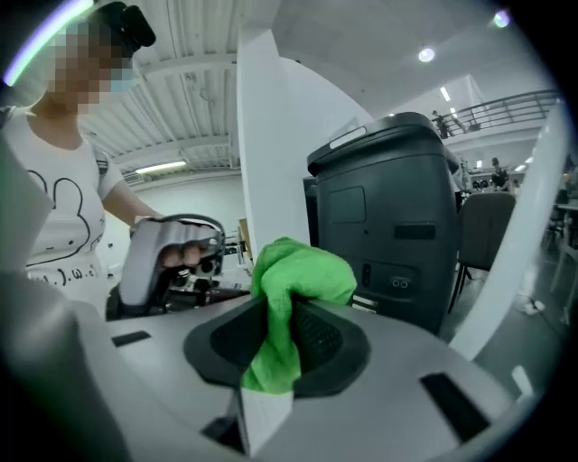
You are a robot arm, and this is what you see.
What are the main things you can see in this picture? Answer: There is a green cloth in a gripper, a large dark plastic case, a person in a white T-shirt holding a grey device, a chair and ceiling lights.
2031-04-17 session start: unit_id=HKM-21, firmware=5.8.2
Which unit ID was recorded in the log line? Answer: HKM-21
Can you measure the point at column 302, row 276 to the point at column 347, row 290, in centimeters? Answer: 4.0 cm
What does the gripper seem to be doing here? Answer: It seems to be gripping a piece of soft green material while a person works a handheld device nearby.
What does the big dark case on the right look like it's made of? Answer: It looks like it's made of hard plastic.
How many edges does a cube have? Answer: 12 edges
Estimate the extra distance from the camera to the point at column 370, row 262 compared with the point at column 401, row 165. Report lengths in centimeters. Answer: 11.6 cm
